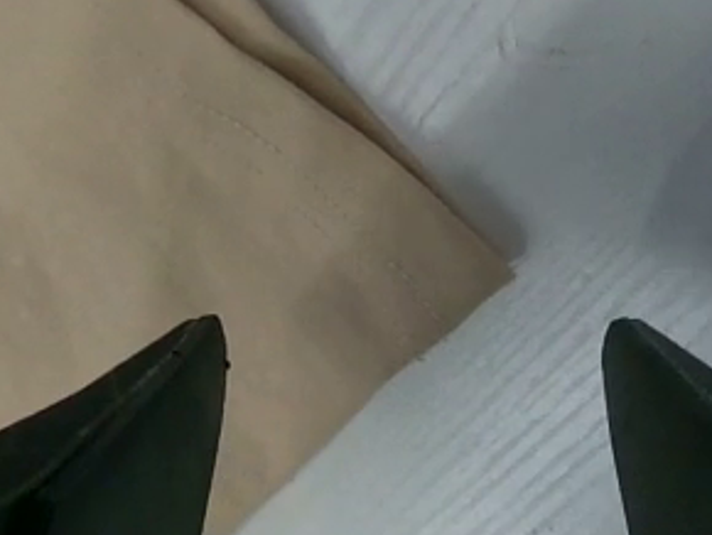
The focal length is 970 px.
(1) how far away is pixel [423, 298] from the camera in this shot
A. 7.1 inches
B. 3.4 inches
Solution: A.
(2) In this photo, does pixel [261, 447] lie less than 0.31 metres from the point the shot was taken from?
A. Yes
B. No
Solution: A.
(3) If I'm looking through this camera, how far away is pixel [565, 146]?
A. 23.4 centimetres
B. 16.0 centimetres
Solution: B.
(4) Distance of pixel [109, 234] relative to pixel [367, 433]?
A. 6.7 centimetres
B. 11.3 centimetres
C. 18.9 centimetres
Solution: A.
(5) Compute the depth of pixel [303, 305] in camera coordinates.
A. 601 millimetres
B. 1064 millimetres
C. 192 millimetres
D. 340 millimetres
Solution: C.
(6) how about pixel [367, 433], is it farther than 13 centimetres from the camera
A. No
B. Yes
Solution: B.
